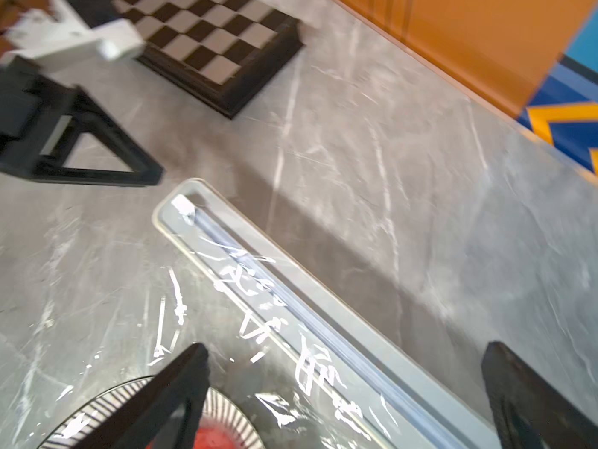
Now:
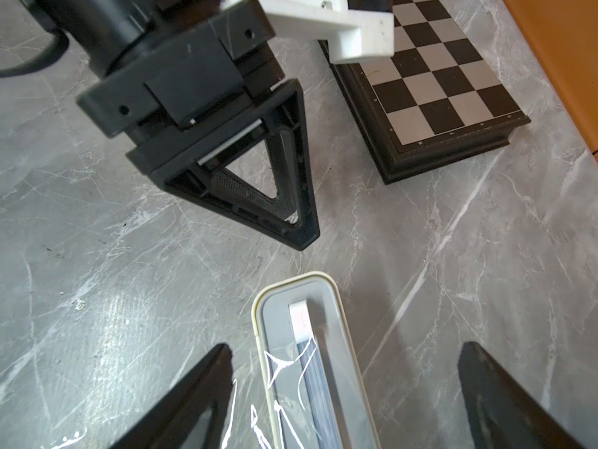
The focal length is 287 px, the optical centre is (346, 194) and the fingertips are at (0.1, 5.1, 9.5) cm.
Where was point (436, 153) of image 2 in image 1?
[250, 77]
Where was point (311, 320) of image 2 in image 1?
[192, 203]
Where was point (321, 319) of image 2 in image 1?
[201, 201]
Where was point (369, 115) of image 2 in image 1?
[190, 81]
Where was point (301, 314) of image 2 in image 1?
[183, 202]
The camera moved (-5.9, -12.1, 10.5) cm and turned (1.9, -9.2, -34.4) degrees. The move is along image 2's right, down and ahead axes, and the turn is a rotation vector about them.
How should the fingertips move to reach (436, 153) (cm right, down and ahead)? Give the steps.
In image 1: (250, 77)
Lens distortion: small, but non-square pixels can throw off triangulation
Estimated depth ≈ 28.4 cm
Right of the camera ≈ 8.9 cm
Down from the camera ≈ -3.8 cm
Offset = (right, down, depth) − fingertips = (8.9, -3.8, 28.4) − (0.1, 5.1, 9.5) = (8.8, -8.9, 18.9) cm
Between the fingers? no
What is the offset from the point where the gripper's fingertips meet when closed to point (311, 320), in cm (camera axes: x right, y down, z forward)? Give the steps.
In image 1: (192, 203)
Lens distortion: small
With the camera's turn undone = (192, 203) rotated by (-1.9, 9.2, 34.4) degrees = (262, 141)
Disparity in y = 141 − 320 = -179 px
Pixels from centre = 141 − 194 = -53 px
Depth = (focal length × move down − pixels from centre × move ahead) / disparity = (287 × (-12.1) − (-53) × 10.5) / (-179) = (-3472.7 − (-556.5)) / (-179) = -2916.2 / (-179) = 16.3 cm
Right of the camera ≈ -2.0 cm
Down from the camera ≈ 6.7 cm
Offset = (right, down, depth) − fingertips = (-2.0, 6.7, 16.3) − (0.1, 5.1, 9.5) = (-2.1, 1.6, 6.8) cm
Between the fingers? no
